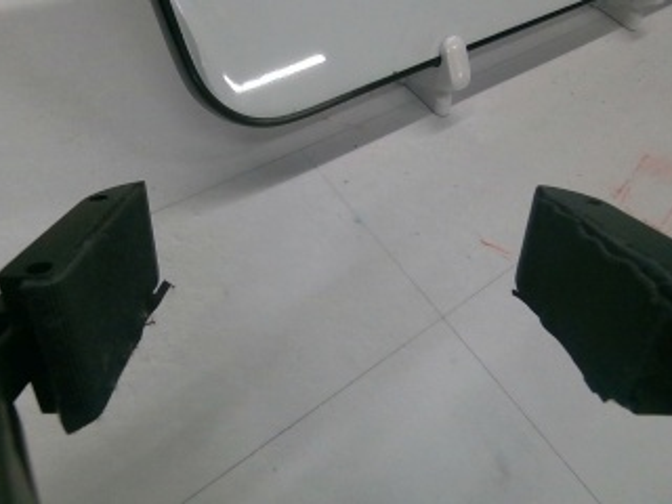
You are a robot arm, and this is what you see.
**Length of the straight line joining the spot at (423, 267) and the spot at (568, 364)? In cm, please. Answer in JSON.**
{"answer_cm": 6.1}

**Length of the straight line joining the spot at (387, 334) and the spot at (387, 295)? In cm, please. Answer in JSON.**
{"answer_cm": 1.6}

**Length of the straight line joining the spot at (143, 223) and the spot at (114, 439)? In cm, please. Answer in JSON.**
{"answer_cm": 7.4}

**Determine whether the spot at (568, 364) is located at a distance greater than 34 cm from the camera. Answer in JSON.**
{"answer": false}

